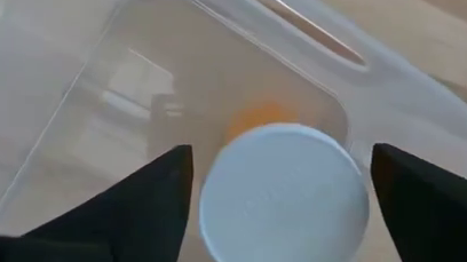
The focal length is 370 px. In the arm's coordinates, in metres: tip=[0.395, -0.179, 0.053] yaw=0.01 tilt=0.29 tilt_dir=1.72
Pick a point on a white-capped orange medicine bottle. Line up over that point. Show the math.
White-capped orange medicine bottle: at (278, 204)
Spot straight below the gripper: (289, 156)
Gap right in the picture: about -0.004 m
Gap up in the picture: about -0.010 m
Picture right, in the arm's axes = (cos(yaw), sin(yaw)) = (cos(0.01), sin(0.01)) = (1.000, 0.010)
Picture up, in the arm's axes = (-sin(yaw), cos(yaw)) = (-0.010, 1.000)
Move = gap right * picture right + gap up * picture up = -0.004 * (1.000, 0.010) + (-0.010) * (-0.010, 1.000) = (-0.004, -0.010) m
Goal = tip + move = (0.395, -0.179) + (-0.004, -0.010) = (0.391, -0.189) m
Length of the move = sqrt((-0.004)^2 + (-0.010)^2) = 0.011 m
Already lined up (within 0.02 m)? 0.011 < 0.02, so yes
